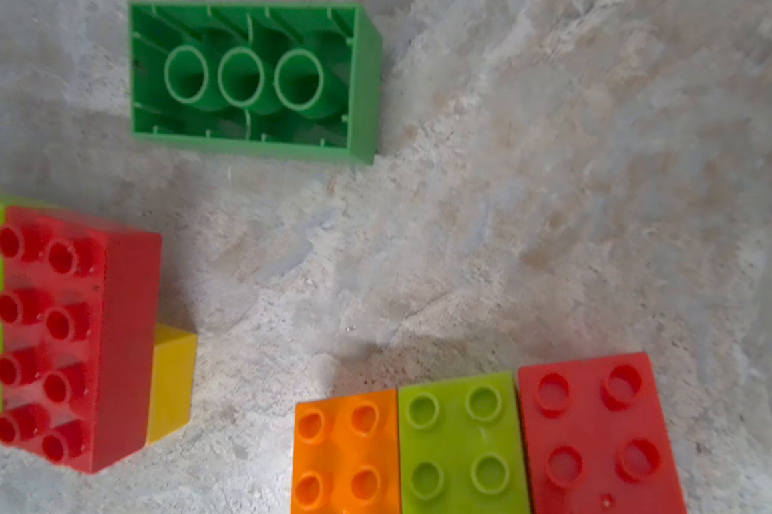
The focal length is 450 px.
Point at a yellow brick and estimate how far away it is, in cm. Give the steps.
Position in the image: (172, 380)
Edges: (167, 434), (177, 328)
Apparent span = √((177 - 167)² + (434 - 328)²) = 106 px
Actual span ≈ 3.4 cm
Depth = focal length × actual span / apparent span = 450 × 3.4 / 106 = 14.4 cm
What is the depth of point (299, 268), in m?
0.147
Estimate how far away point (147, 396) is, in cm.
14.2
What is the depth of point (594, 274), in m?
0.130
